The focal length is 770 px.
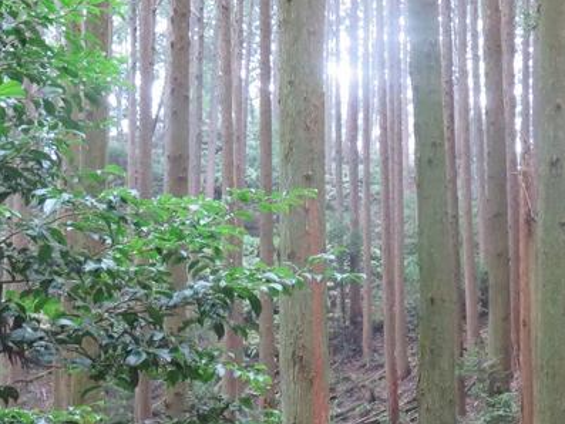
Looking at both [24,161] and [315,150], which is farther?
[315,150]

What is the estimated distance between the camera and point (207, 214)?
3.68 m

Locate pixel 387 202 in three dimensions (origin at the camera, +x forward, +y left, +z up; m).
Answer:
(15.89, -2.19, 0.18)

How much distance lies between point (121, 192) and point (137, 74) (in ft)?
80.3

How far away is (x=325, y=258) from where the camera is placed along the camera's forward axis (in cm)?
413

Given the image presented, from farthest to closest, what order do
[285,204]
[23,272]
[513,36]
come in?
[513,36]
[285,204]
[23,272]

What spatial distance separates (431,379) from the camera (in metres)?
7.44

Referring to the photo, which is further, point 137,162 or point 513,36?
point 137,162

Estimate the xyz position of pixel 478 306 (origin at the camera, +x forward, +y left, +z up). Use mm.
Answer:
(19287, -5057, -2417)

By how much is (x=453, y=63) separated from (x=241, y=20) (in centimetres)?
559

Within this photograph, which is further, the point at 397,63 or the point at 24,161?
the point at 397,63

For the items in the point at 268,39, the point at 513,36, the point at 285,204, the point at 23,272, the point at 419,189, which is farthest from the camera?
the point at 268,39

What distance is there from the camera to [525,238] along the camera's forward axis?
288 inches

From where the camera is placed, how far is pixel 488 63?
39.0 feet

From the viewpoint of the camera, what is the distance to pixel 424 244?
7525mm

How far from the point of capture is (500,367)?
39.9 feet

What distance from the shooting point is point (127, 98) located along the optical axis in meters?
31.1

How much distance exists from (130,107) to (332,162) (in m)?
9.01

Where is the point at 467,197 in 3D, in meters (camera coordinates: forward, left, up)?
(16.66, -4.06, 0.33)

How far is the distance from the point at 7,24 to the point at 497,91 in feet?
30.0

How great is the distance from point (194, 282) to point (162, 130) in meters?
29.0

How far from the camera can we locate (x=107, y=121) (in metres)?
5.45

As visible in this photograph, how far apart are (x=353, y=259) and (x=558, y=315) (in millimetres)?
19474
